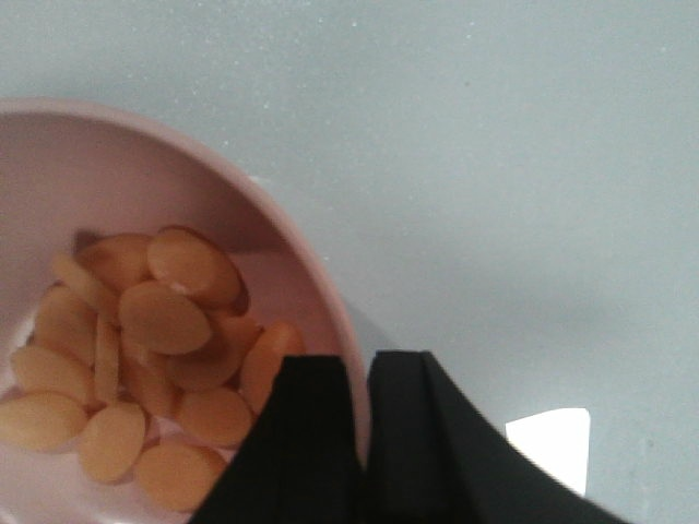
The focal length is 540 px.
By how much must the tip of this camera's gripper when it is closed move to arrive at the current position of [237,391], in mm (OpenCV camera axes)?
(-33, 7, 31)

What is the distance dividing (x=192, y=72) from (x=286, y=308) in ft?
0.265

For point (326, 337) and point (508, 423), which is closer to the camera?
point (326, 337)

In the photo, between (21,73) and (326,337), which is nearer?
(326,337)

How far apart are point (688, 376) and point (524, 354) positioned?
0.143 ft

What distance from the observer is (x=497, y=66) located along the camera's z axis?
0.155 metres

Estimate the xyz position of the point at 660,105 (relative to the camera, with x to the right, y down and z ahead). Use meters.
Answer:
(0.087, -0.040, 0.150)

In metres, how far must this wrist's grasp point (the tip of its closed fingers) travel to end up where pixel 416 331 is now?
0.045

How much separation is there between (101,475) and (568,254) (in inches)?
5.56

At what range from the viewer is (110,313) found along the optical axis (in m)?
0.141

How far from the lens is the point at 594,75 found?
152 millimetres

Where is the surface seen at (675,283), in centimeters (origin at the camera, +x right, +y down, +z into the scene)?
(9.1, 0.9, 14.9)

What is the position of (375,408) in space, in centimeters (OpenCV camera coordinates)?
(0.5, 2.8, 9.3)

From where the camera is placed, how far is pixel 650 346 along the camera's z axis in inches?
5.90

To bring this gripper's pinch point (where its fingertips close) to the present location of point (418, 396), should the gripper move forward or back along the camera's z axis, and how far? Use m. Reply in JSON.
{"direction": "back", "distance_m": 0.021}

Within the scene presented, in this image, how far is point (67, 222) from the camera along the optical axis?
0.144m

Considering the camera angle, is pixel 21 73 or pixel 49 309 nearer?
pixel 49 309

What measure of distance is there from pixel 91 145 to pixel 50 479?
93mm

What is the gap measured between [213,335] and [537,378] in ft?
0.299

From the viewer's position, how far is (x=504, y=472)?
0.245ft

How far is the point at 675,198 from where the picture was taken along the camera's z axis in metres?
0.150

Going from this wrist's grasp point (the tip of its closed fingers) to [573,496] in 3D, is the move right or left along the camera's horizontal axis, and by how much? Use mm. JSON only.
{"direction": "right", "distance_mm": 26}

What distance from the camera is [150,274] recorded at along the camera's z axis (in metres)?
0.144

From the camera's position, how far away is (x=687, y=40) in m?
0.150

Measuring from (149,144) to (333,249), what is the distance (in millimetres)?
61
